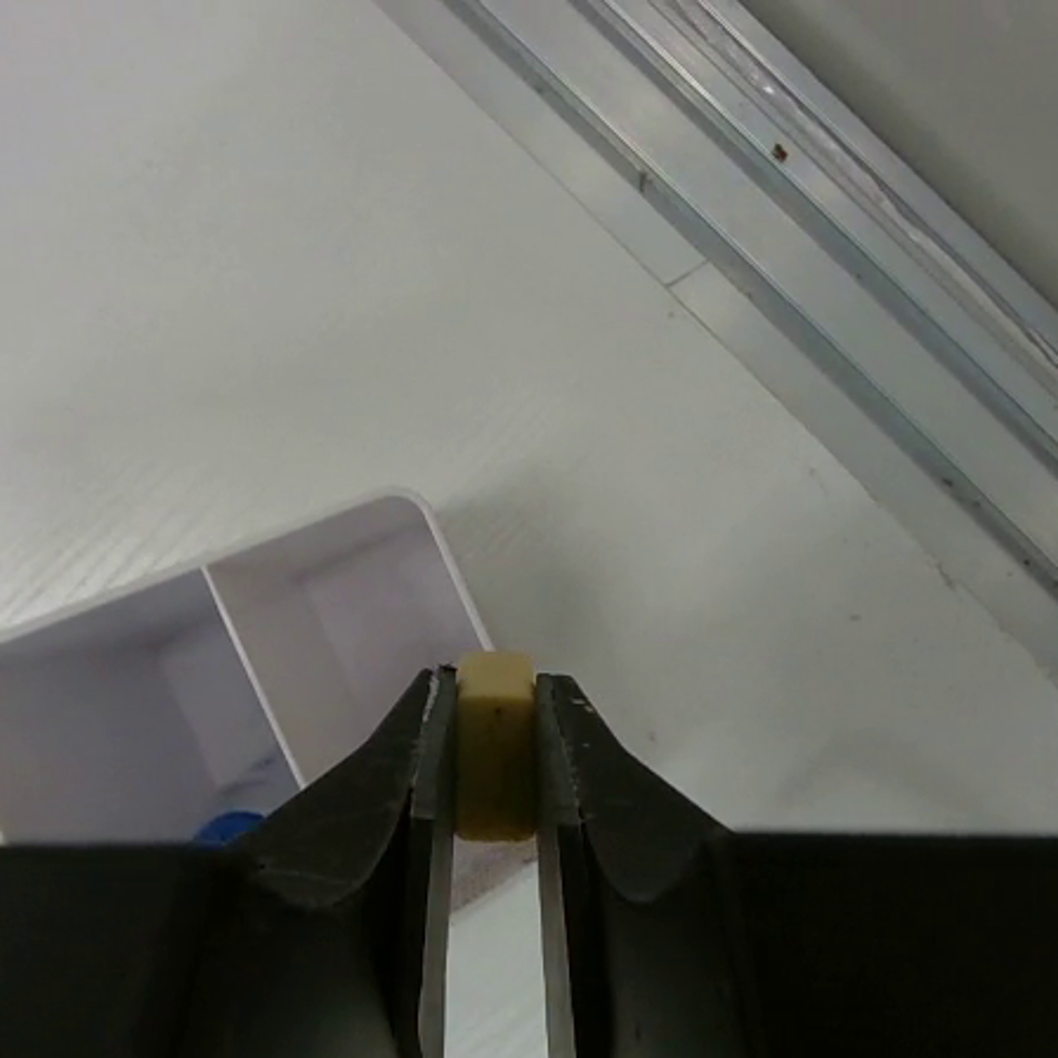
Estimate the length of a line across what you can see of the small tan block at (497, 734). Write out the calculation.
Real span: about 2.8 cm
Opposite edges: (497, 652), (497, 841)
Span in the image = 841 - 652 = 189 px
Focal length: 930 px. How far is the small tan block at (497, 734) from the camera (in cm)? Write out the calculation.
Distance from the camera = focal length * real span / span in the image = 930 * 2.8 / 189 = 13.8 cm
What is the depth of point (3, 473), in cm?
28.7
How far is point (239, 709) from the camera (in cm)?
28.1
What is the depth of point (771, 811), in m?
0.284
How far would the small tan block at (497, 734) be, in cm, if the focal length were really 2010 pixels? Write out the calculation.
Distance from the camera = focal length * real span / span in the image = 2010 * 2.8 / 189 = 29.8 cm
